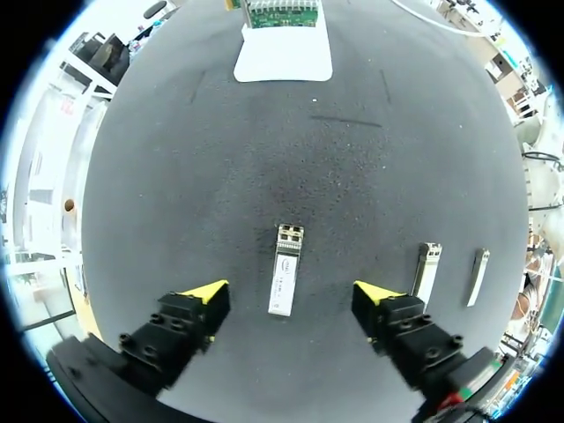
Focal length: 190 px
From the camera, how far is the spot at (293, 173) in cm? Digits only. 11
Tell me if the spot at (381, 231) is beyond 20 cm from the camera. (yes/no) no
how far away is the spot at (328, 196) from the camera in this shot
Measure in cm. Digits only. 11
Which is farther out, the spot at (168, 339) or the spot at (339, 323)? spot at (339, 323)
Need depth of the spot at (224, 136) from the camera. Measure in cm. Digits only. 12
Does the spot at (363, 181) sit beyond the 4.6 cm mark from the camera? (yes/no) yes
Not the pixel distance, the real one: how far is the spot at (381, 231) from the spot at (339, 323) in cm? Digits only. 7
